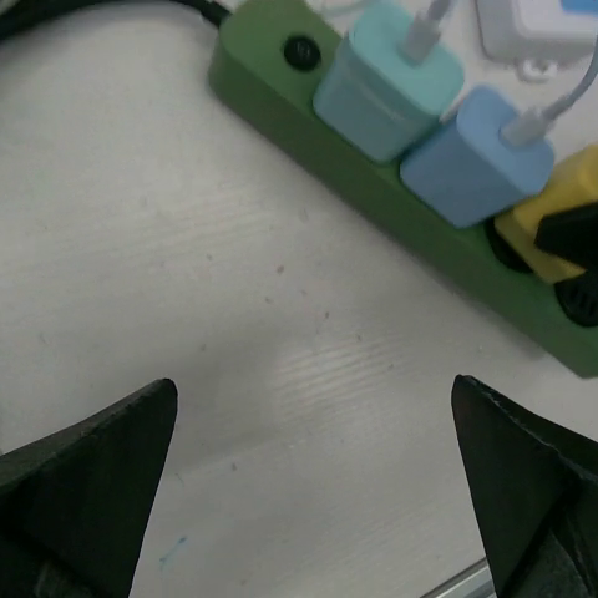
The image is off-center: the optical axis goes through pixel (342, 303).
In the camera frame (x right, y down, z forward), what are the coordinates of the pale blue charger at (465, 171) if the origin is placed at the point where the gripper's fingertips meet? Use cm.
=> (5.3, -7.2, 2.8)
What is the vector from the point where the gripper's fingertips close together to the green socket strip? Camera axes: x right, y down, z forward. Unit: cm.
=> (-2.6, -11.2, 3.8)
